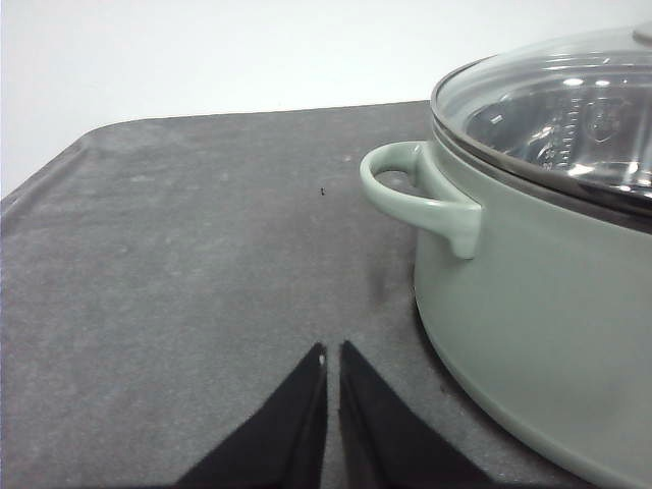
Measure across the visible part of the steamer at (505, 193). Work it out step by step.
Real size ≈ 21.7 cm
Edge pixels: (505, 54), (505, 429)
Size in pixels = 429 − 54 = 375 px
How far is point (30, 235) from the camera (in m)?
0.44
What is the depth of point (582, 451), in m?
0.18
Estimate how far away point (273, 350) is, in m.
0.29
